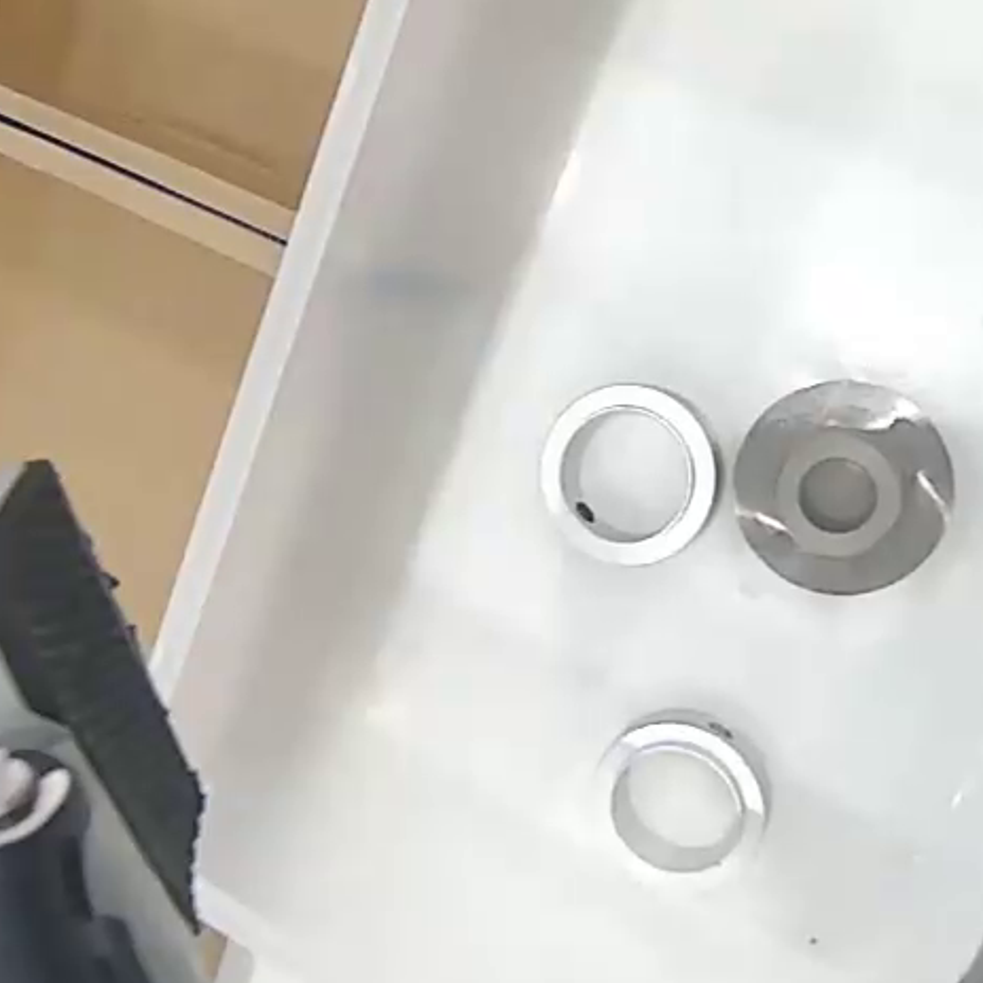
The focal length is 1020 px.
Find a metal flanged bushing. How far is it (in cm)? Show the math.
Pixel: (837, 477)
Endpoints: (734, 488), (952, 488)
Apparent span = 952 - 734 = 218 px
Actual span ≈ 5.4 cm
Depth = focal length × actual span / apparent span = 1020 × 5.4 / 218 = 25.3 cm
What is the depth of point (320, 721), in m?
0.31
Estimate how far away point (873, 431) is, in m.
0.25
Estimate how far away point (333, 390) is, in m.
0.24
